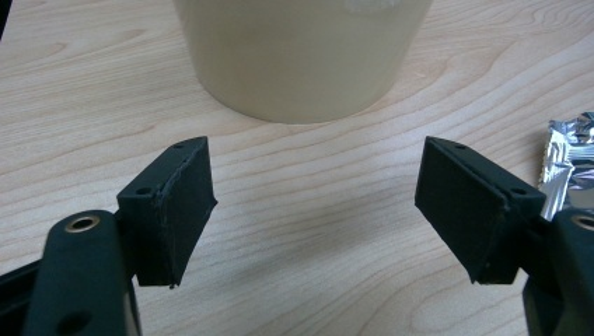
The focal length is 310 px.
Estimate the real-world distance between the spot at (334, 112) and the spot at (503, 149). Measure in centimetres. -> 9 cm
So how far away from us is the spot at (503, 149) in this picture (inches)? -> 6 in
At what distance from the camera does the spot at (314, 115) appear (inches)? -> 6 in
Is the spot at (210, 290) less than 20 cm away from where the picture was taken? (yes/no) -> Yes
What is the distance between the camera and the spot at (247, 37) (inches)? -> 5 in
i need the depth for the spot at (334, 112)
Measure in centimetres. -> 16 cm
